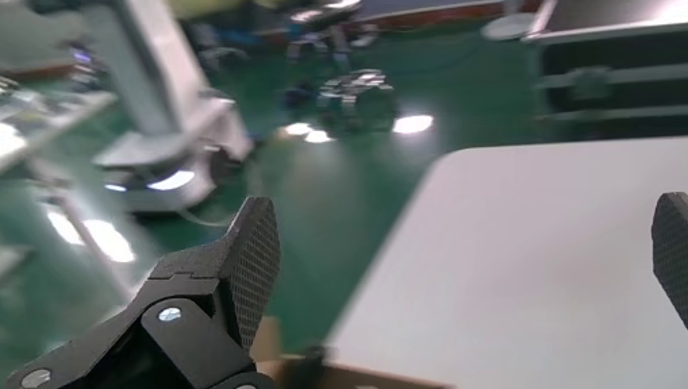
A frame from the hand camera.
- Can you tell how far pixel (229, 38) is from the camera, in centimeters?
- It's 431.4 cm away.
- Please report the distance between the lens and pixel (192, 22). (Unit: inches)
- Approximately 159.6 in.
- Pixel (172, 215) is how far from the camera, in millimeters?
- Pixel (172, 215) sits about 2633 mm away.
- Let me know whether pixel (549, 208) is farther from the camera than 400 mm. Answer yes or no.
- yes
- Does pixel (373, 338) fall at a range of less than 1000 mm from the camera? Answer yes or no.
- yes
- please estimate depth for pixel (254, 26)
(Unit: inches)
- The camera is 168.2 in from pixel (254, 26).
